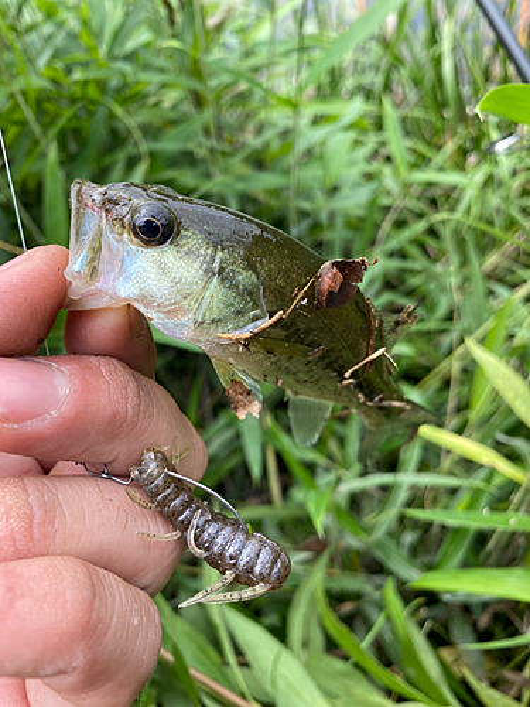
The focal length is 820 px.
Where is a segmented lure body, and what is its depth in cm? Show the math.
Pixel: (212, 533)
Opposite edges: (139, 464), (273, 590)
Size in pixels = √((273 - 139)² + (590 - 464)²) = 184 px
Real size ≈ 3.4 cm
Depth = focal length · real size / size in pixels = 820 · 3.4 / 184 = 15.2 cm
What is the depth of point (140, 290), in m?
0.141
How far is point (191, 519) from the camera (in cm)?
15.3
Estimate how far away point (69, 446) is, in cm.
15.3
